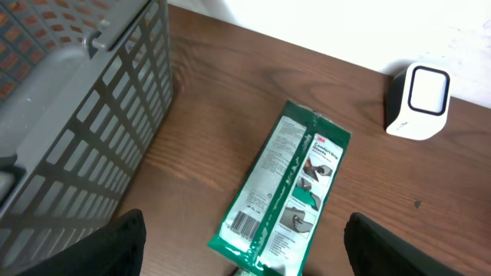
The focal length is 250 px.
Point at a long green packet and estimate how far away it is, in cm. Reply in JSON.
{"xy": [263, 237], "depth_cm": 36.1}
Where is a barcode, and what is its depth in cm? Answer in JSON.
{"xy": [244, 226], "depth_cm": 36.3}
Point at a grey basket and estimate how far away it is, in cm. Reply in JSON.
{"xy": [79, 142], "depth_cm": 19.3}
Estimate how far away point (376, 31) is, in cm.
46.5
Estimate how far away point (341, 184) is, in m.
0.440
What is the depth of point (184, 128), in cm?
44.4
